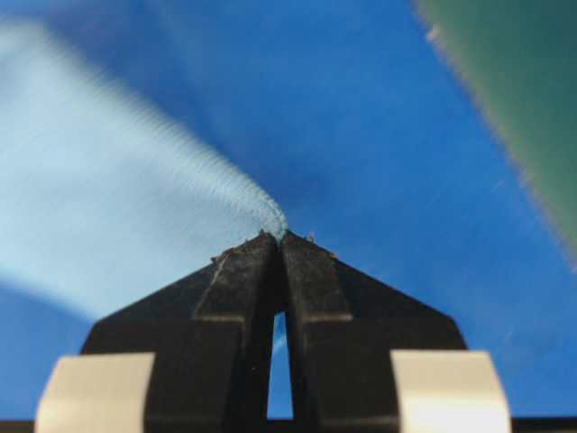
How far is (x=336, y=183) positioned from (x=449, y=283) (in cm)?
8.9

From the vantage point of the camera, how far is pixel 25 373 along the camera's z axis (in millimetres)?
304

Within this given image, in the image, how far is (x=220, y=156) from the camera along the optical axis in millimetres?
352

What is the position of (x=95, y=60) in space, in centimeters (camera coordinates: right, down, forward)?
(-11.7, -10.1, 36.2)

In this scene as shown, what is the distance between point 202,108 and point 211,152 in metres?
0.03

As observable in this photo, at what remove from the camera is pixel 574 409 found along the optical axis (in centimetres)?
33.2

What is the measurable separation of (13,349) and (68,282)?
0.04 meters

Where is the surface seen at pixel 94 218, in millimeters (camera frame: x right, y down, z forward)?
(-98, -3, 301)

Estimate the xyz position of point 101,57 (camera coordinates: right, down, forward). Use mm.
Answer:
(-114, -104, 363)

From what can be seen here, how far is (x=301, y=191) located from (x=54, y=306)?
15.2 cm

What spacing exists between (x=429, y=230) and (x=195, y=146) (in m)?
0.15

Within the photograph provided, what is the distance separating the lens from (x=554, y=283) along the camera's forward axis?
13.93 inches

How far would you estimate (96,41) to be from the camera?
0.37 meters

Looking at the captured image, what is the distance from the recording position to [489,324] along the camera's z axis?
34.1 cm

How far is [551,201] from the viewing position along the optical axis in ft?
1.21

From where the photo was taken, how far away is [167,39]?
0.37m

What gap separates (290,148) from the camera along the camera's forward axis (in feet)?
1.18

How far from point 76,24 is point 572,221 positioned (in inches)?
13.25
